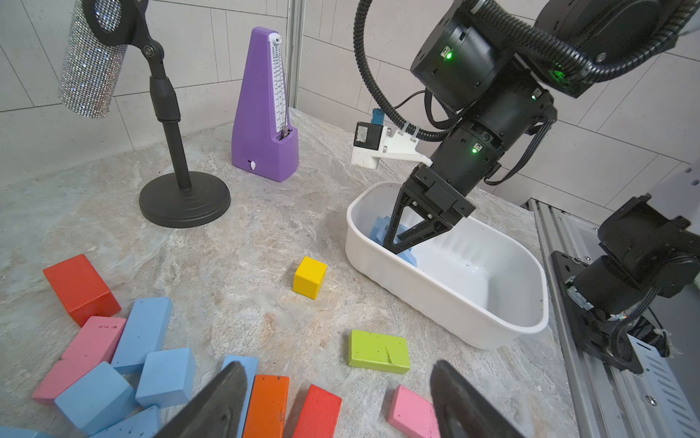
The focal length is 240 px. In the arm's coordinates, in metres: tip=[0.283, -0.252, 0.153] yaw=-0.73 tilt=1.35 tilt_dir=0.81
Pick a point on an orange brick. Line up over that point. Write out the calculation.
Orange brick: pixel (267, 405)
Going straight down, the gripper lands: below the picture
Error right in the picture ~ -0.035 m
Error up in the picture ~ 0.022 m
Picture right, in the arm's axes = (cos(yaw), sin(yaw)) = (cos(-0.73), sin(-0.73)) = (0.745, -0.667)
Picture up, in the arm's axes = (-sin(yaw), cos(yaw)) = (0.667, 0.745)
Move = error right * picture right + error up * picture up = -0.035 * (0.745, -0.667) + 0.022 * (0.667, 0.745) = (-0.011, 0.040) m
New position = tip + move = (0.283, -0.252) + (-0.011, 0.040) = (0.272, -0.212) m
Distance to move = sqrt((-0.011)**2 + 0.040**2) = 0.041 m
Already lined up (within 0.02 m)? 0.041 >= 0.02, so no
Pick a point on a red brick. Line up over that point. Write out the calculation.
Red brick: pixel (317, 412)
Going straight down, the gripper lands: below the picture
Error right in the picture ~ 0.004 m
Error up in the picture ~ 0.021 m
Picture right, in the arm's axes = (cos(yaw), sin(yaw)) = (cos(-0.73), sin(-0.73)) = (0.745, -0.667)
Picture up, in the arm's axes = (-sin(yaw), cos(yaw)) = (0.667, 0.745)
Move = error right * picture right + error up * picture up = 0.004 * (0.745, -0.667) + 0.021 * (0.667, 0.745) = (0.017, 0.013) m
New position = tip + move = (0.283, -0.252) + (0.017, 0.013) = (0.300, -0.239) m
Distance to move = sqrt(0.017**2 + 0.013**2) = 0.021 m
Already lined up (within 0.02 m)? 0.021 >= 0.02, so no
